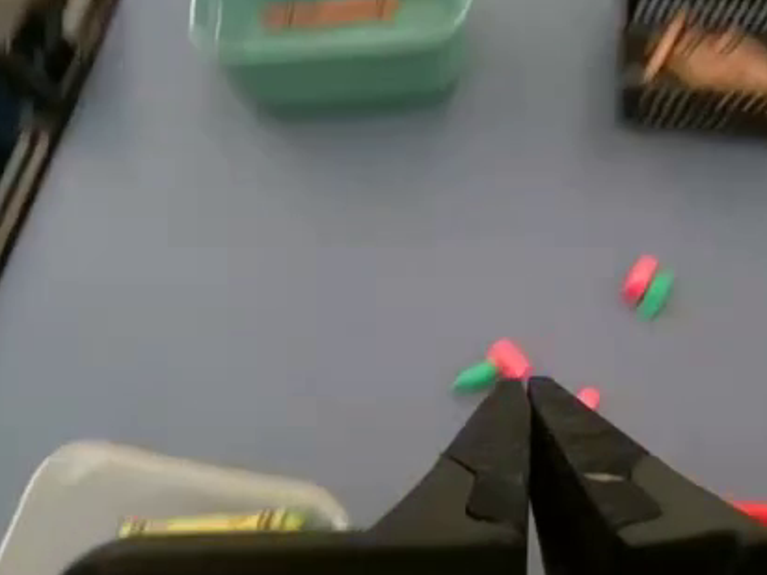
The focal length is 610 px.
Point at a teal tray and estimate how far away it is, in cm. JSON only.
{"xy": [384, 64], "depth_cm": 32.1}
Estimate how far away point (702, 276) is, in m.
0.329
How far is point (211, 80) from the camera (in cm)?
38.2
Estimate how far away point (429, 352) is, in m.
0.315
